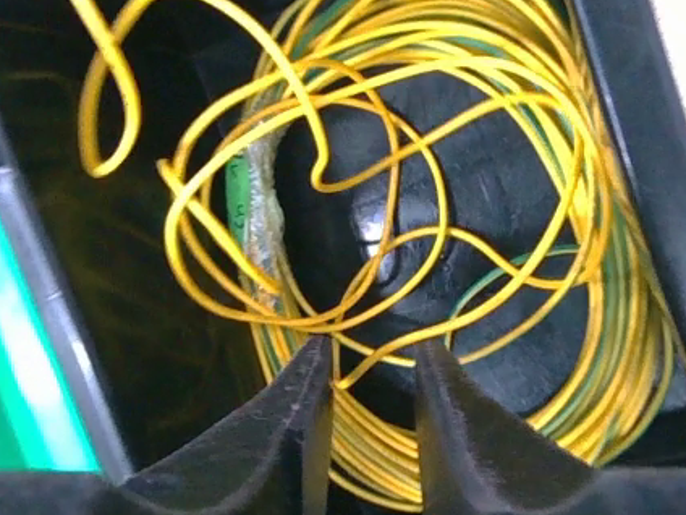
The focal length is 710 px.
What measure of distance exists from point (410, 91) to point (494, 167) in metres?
0.029

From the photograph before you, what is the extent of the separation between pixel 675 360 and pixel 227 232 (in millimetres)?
115

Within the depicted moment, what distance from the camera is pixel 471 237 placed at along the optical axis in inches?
7.04

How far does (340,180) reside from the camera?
7.50 inches

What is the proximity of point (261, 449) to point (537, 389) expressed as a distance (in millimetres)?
112

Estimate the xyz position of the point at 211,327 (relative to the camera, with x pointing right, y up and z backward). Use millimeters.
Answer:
(-31, -17, -169)

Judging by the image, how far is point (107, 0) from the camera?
0.145 meters

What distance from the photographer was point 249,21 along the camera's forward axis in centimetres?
14.8

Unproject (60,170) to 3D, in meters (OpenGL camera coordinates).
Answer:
(-0.056, 0.017, -0.143)

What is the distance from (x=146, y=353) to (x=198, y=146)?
6.0 centimetres

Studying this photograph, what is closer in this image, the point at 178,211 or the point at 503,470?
the point at 503,470

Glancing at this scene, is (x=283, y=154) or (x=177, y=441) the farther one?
(x=283, y=154)

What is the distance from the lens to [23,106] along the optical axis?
0.140 m

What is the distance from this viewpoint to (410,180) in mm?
184

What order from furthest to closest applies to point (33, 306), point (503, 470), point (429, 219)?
point (429, 219) → point (33, 306) → point (503, 470)

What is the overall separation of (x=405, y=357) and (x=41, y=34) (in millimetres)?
115

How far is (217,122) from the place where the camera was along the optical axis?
0.192m

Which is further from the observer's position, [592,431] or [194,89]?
[194,89]

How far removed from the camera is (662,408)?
168mm

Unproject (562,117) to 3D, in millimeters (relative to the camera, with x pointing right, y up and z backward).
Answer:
(52, 33, -164)

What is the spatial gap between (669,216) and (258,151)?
109mm

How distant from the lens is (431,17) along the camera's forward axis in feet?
0.554

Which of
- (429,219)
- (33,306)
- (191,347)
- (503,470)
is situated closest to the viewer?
(503,470)
